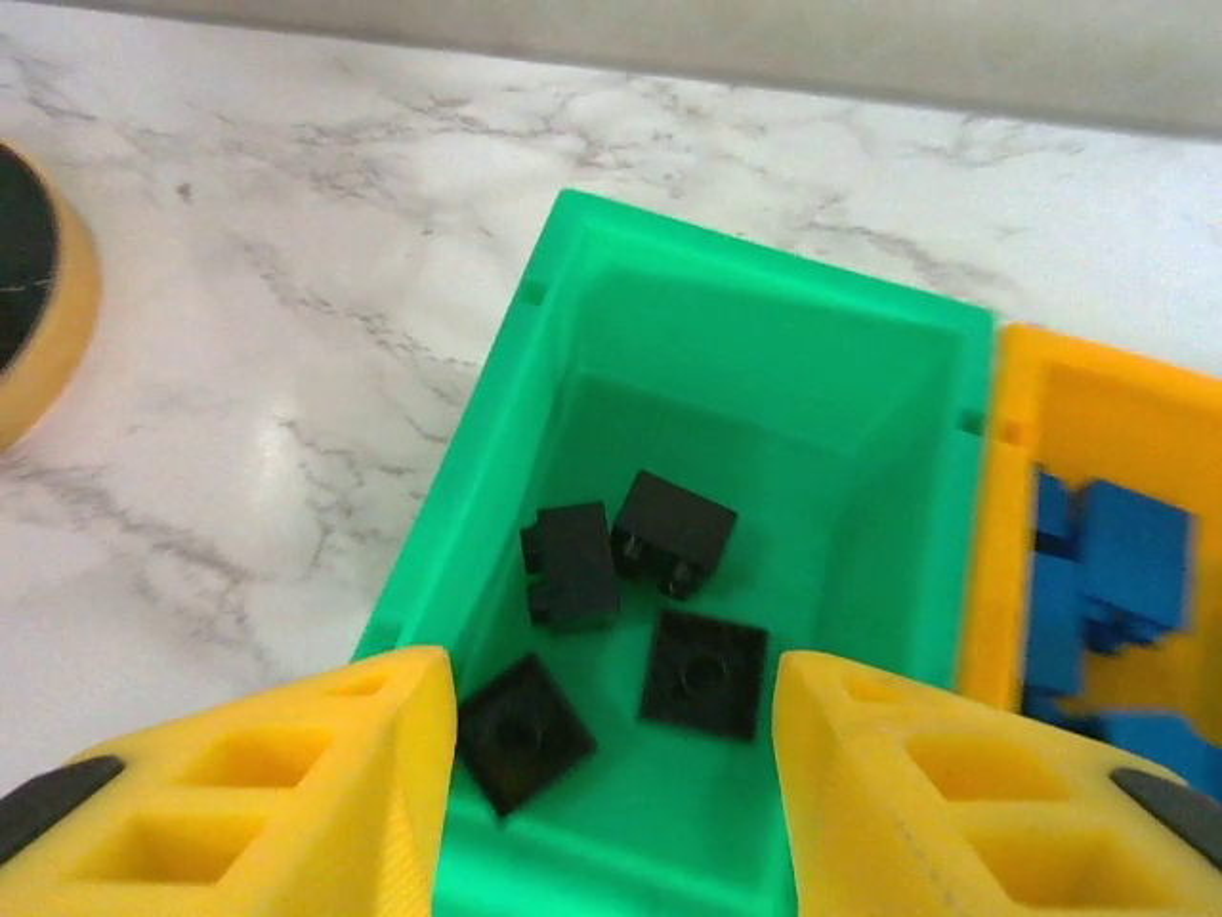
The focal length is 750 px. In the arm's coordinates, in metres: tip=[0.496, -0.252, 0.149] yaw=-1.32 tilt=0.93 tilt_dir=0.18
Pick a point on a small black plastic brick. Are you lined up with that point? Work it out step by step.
Small black plastic brick: pixel (524, 736)
Going straight down, the gripper lands at: (576, 736)
Gap right in the image ≈ -0.014 m
Gap up in the image ≈ 0.001 m
Image right, in the arm's axes = (cos(yaw), sin(yaw)) = (cos(-1.32), sin(-1.32)) = (0.248, -0.969)
Image up, in the arm's axes = (-sin(yaw), cos(yaw)) = (0.969, 0.248)
Move = gap right * image right + gap up * image up = -0.014 * (0.248, -0.969) + 0.001 * (0.969, 0.248) = (-0.003, 0.014) m
Goal = tip + move = (0.496, -0.252) + (-0.003, 0.014) = (0.493, -0.238) m
Distance to move = sqrt((-0.003)^2 + 0.014^2) = 0.014 m
Lined up (within 0.02 m)? 0.014 < 0.02, so yes
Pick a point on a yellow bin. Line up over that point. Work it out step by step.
Yellow bin: pixel (1083, 409)
Going straight down, the gripper lands at: (576, 736)
Gap right in the image ≈ 0.131 m
Gap up in the image ≈ 0.082 m
Image right, in the arm's axes = (cos(yaw), sin(yaw)) = (cos(-1.32), sin(-1.32)) = (0.248, -0.969)
Image up, in the arm's axes = (-sin(yaw), cos(yaw)) = (0.969, 0.248)
Move = gap right * image right + gap up * image up = 0.131 * (0.248, -0.969) + 0.082 * (0.969, 0.248) = (0.112, -0.107) m
Goal = tip + move = (0.496, -0.252) + (0.112, -0.107) = (0.608, -0.359) m
Distance to move = sqrt(0.112^2 + (-0.107)^2) = 0.155 m
Already lined up (within 0.02 m)? 0.155 >= 0.02, so no
